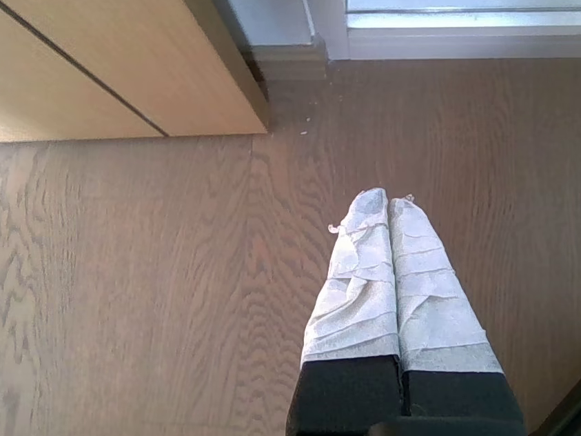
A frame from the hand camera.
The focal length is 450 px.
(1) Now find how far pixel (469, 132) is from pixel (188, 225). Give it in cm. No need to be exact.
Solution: That's roughly 44 cm.
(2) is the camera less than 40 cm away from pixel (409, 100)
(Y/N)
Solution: N.
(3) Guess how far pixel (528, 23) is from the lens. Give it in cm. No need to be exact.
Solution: I'd estimate 60 cm.
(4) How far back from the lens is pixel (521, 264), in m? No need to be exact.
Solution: 0.60 m.
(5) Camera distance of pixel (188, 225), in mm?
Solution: It's 694 mm away.
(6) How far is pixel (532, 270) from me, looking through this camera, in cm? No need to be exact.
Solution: About 60 cm from the camera.
